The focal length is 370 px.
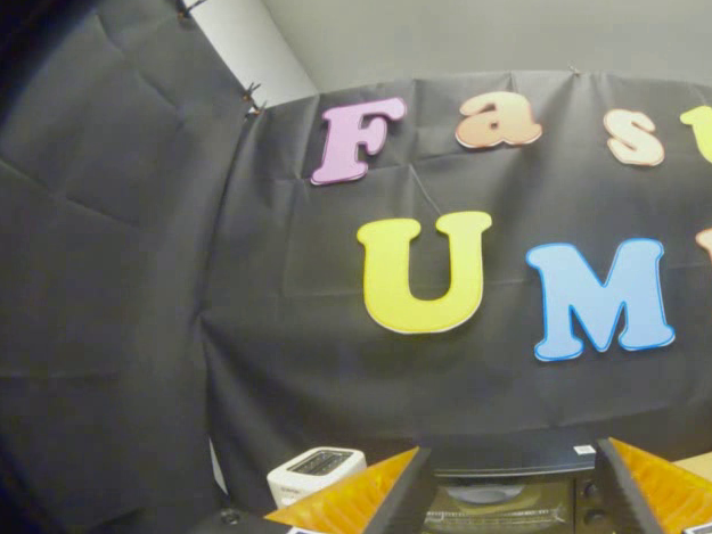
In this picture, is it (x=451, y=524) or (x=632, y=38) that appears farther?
(x=632, y=38)

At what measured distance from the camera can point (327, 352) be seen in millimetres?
910

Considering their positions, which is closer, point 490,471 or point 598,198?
point 490,471

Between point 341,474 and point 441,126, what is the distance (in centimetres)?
110.9

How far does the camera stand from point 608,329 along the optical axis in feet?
2.24

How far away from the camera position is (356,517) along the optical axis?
0.305 ft

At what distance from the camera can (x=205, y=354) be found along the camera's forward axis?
101.1 centimetres

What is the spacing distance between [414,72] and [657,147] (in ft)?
7.13

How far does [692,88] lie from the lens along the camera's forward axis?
0.81 meters

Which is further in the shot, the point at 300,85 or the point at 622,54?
the point at 300,85

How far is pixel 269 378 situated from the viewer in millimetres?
947

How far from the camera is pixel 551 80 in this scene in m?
1.04

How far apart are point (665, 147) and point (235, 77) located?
1.71 meters

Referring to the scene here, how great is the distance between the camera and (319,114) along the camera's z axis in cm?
130.3

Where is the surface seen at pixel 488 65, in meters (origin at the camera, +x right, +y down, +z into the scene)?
(0.787, -1.700, 2.180)

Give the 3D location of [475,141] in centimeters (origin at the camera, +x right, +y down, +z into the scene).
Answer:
(33.6, -44.3, 101.8)

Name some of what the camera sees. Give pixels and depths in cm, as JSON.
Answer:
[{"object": "black electric oven", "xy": [504, 506], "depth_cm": 41.0}]

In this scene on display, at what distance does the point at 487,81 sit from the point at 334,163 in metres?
0.65
